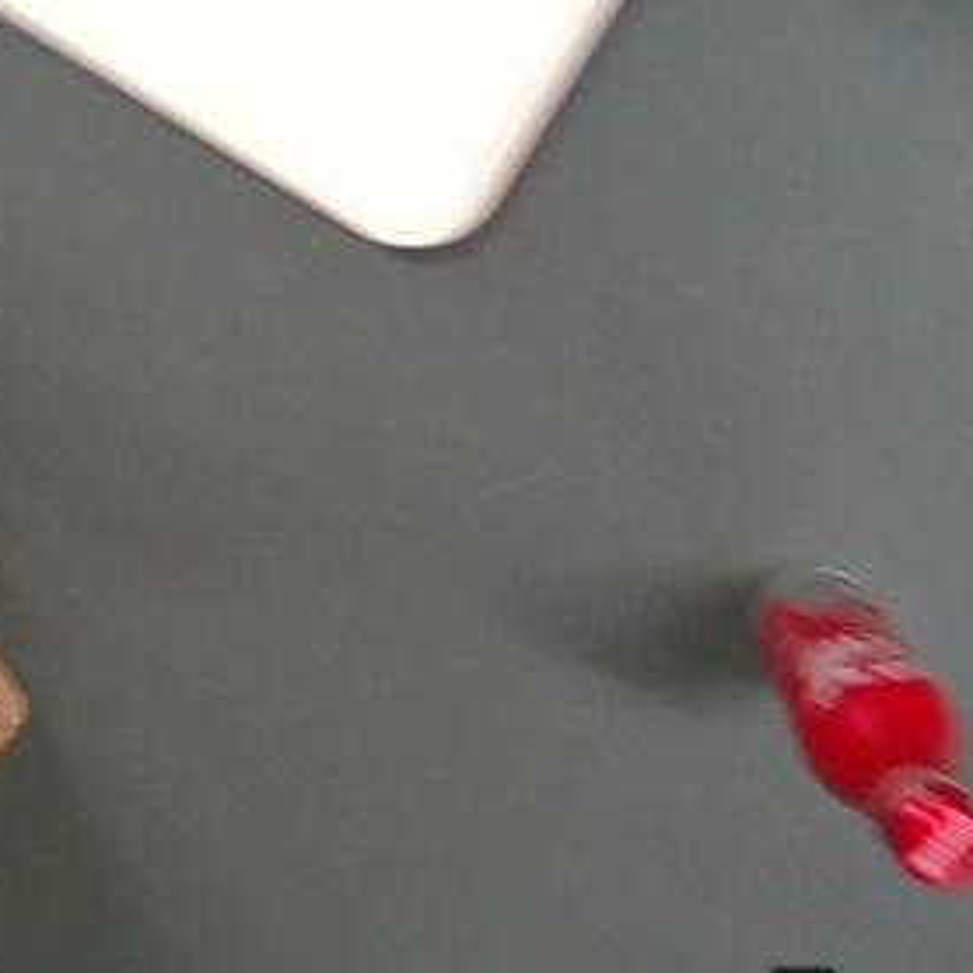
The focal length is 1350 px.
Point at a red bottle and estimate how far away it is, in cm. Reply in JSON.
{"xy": [869, 715], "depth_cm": 44.0}
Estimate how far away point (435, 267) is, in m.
0.538
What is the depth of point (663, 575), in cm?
56.5
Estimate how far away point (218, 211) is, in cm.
53.7
